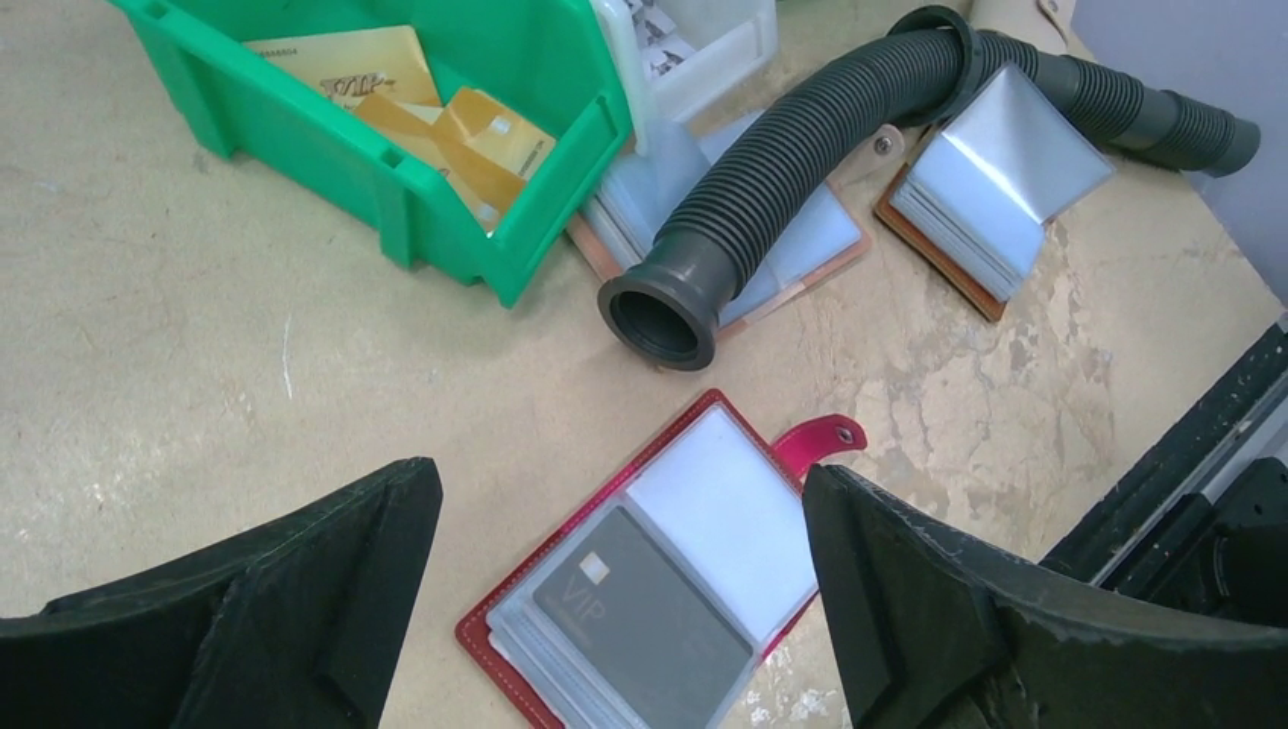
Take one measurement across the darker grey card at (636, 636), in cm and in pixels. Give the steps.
True span ≈ 5.1 cm
Endpoints: (599, 671), (693, 585)
Span in the image = √((693 − 599)² + (671 − 585)²) = 127 px
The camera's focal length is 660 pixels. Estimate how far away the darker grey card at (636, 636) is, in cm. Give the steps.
Depth = focal length × true span ÷ span in the image = 660 × 5.1 ÷ 127 = 26.5 cm
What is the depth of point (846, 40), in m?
0.446
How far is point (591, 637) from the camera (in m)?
0.253
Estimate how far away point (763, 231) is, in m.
0.291
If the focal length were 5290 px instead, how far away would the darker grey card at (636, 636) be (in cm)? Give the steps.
Depth = focal length × true span ÷ span in the image = 5290 × 5.1 ÷ 127 = 212.4 cm
